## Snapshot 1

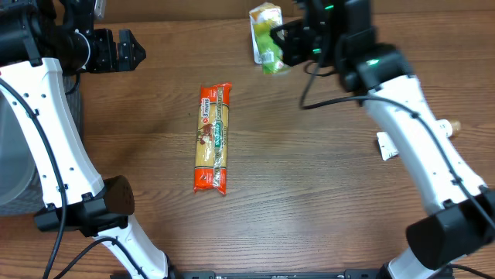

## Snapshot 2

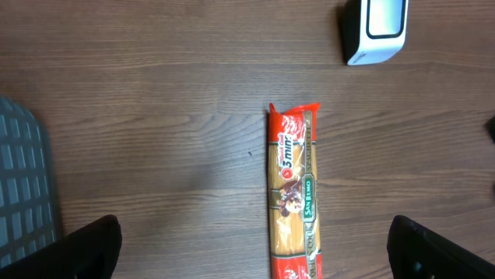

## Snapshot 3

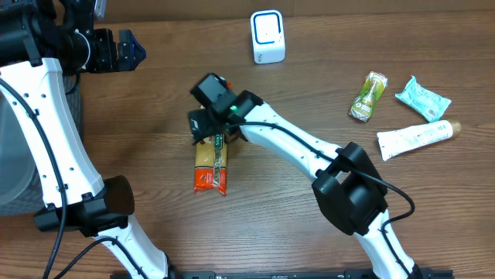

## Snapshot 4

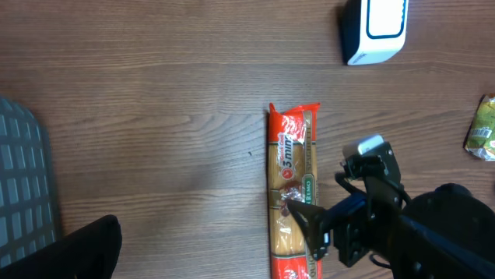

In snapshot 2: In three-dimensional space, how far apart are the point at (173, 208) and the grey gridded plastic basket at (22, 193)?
191 millimetres.
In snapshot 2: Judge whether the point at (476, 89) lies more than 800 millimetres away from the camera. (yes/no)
No.
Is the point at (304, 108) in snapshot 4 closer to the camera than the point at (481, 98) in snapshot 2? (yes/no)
Yes.
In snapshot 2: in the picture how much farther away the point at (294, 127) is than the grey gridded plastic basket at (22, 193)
134 millimetres.
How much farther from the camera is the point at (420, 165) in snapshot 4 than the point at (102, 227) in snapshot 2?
408 millimetres.
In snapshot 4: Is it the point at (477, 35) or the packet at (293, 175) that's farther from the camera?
The point at (477, 35).
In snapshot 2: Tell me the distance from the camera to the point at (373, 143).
477 millimetres.
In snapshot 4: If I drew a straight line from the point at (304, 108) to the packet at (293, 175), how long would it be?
115 millimetres.
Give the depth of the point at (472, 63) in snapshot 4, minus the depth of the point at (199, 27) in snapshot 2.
93 millimetres.
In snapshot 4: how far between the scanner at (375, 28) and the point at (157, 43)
365 millimetres.
